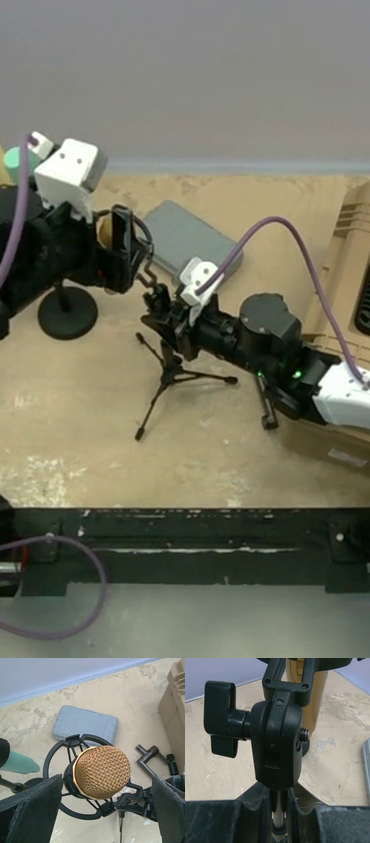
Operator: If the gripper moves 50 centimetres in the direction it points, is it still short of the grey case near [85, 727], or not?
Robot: nope
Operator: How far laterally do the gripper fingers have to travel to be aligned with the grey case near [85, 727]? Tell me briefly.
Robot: From here, 8.9 centimetres to the left.
